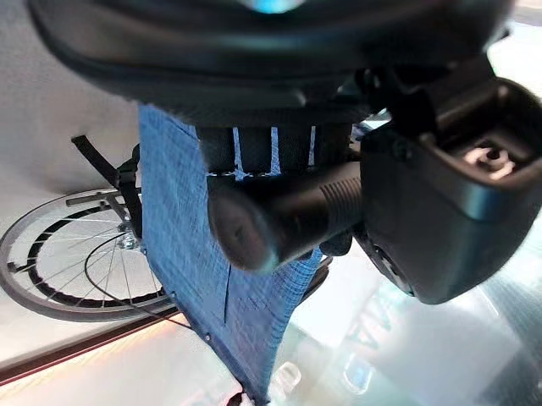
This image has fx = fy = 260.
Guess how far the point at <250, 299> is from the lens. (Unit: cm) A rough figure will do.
33 cm.
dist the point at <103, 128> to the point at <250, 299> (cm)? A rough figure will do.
73 cm.
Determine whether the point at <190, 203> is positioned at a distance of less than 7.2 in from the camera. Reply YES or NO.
NO.
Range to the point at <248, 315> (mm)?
339 mm.
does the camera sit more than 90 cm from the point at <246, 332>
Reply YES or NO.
NO.
